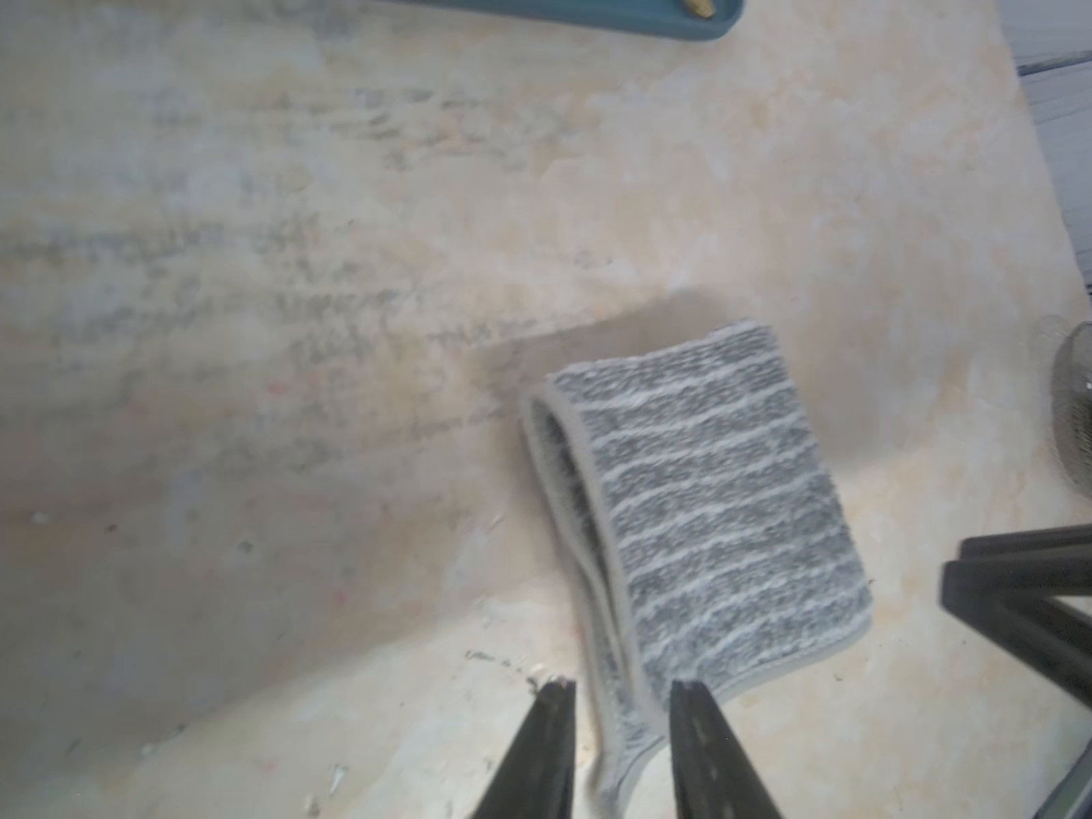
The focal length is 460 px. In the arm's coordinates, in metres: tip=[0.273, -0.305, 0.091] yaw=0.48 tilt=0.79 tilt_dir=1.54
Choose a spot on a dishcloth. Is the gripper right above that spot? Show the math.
Dishcloth: pixel (720, 581)
Going straight down, the gripper lands at: (506, 614)
Gap right in the image ≈ 0.066 m
Gap up in the image ≈ 0.011 m
Image right, in the arm's axes = (cos(yaw), sin(yaw)) = (cos(0.48), sin(0.48)) = (0.887, 0.462)
Image up, in the arm's axes = (-sin(yaw), cos(yaw)) = (-0.462, 0.887)
Move = gap right · image right + gap up · image up = 0.066 · (0.887, 0.462) + 0.011 · (-0.462, 0.887) = (0.053, 0.040) m
Goal = tip + move = (0.273, -0.305) + (0.053, 0.040) = (0.326, -0.265) m
Length of the move = √(0.053² + 0.040²) = 0.066 m
Lined up (within 0.02 m)? 0.066 ≥ 0.02, so no
